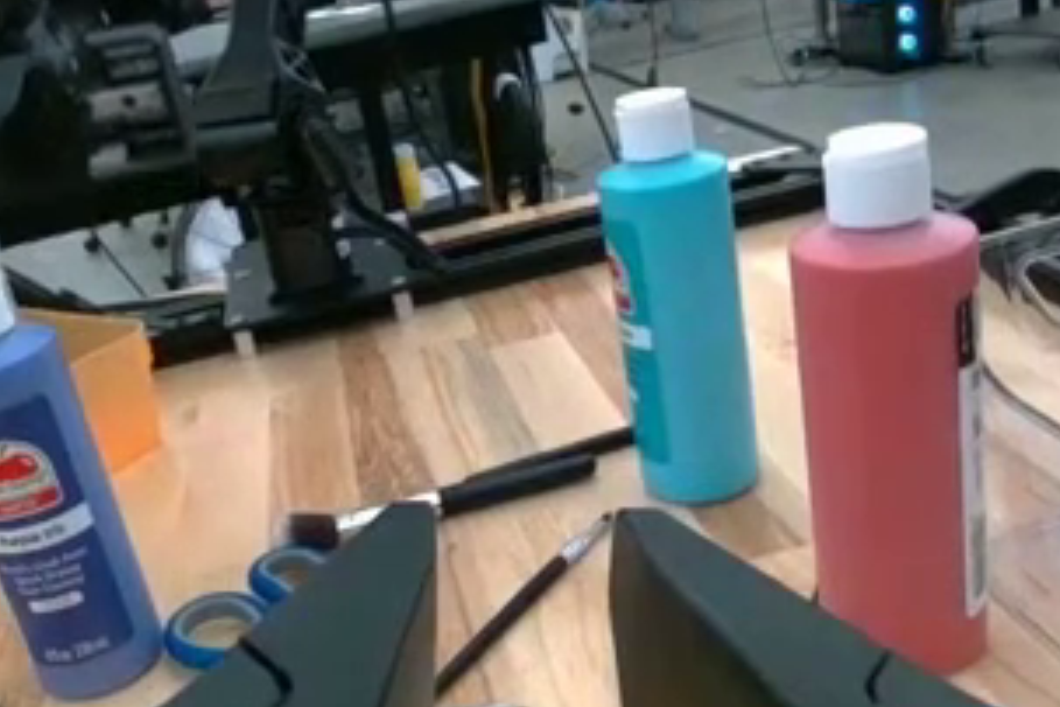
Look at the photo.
Is the white cap located at column 876, row 155 narrow enough for the jaws at an opening of 60 mm? Write 1 for yes and 0 for no. -> 1
Which way does the white cap located at column 876, row 155 need to move, left or right, to be horizontally centred in the photo? -> left
Say right or left: which way should the pink bottle move to be centred horizontally in this photo? -> left
